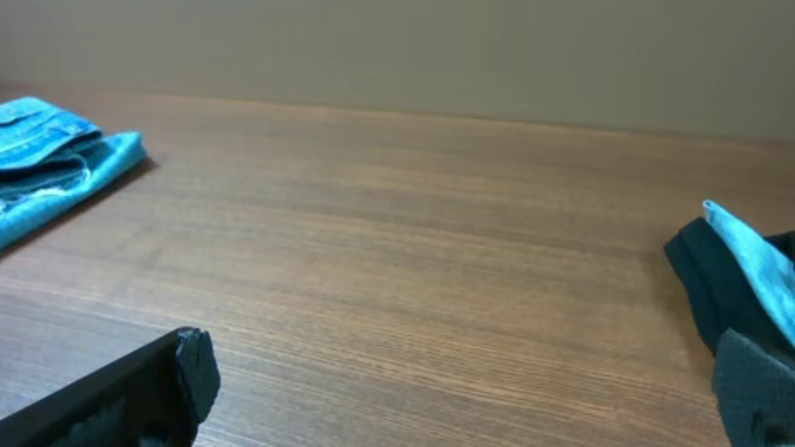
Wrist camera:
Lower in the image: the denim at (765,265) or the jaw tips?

The jaw tips

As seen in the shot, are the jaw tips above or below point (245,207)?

Below

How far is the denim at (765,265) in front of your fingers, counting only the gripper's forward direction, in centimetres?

22.2cm

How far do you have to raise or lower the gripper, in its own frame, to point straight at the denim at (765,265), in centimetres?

Down by 14.0cm

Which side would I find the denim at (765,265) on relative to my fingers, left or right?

Right

